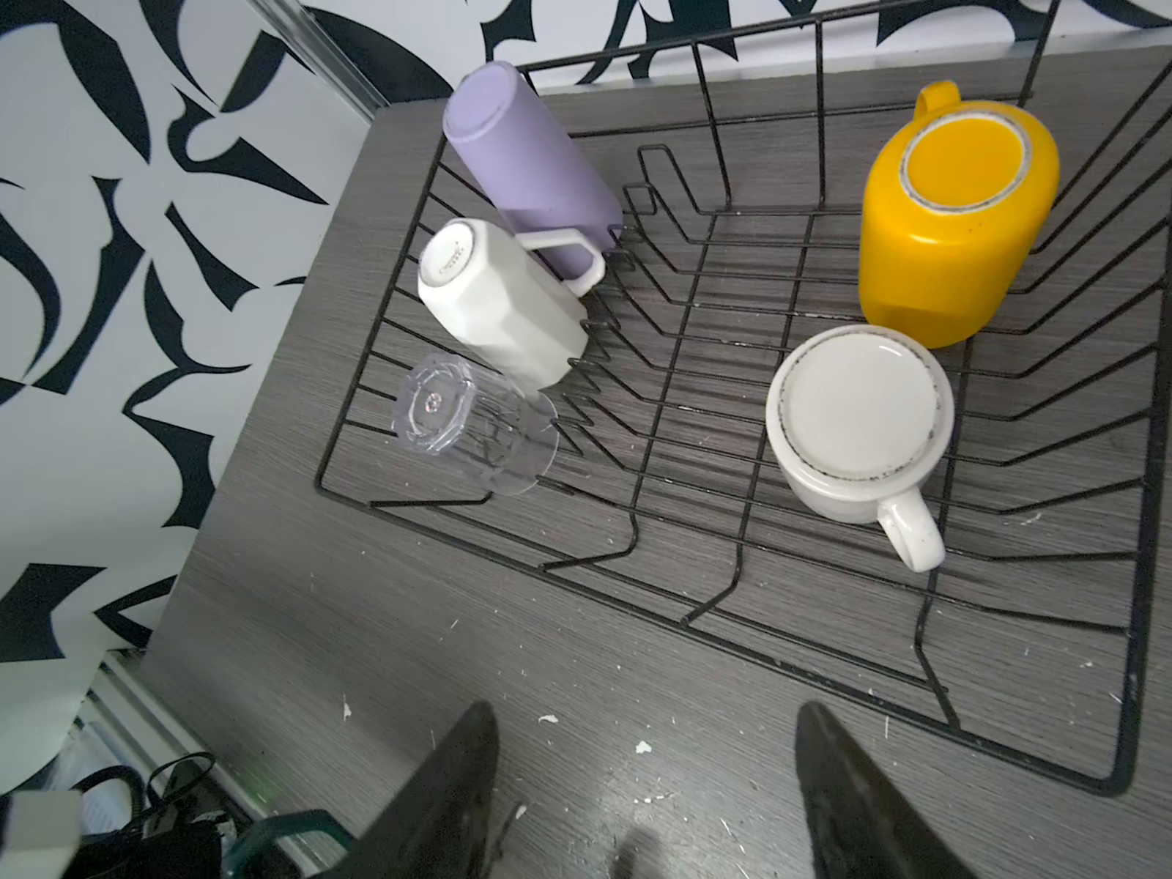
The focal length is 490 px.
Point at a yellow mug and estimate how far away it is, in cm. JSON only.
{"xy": [965, 175], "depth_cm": 22.1}
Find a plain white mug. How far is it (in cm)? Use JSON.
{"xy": [863, 392], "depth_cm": 22.9}
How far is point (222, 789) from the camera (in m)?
0.45
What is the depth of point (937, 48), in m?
0.39
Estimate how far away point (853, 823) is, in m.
0.07
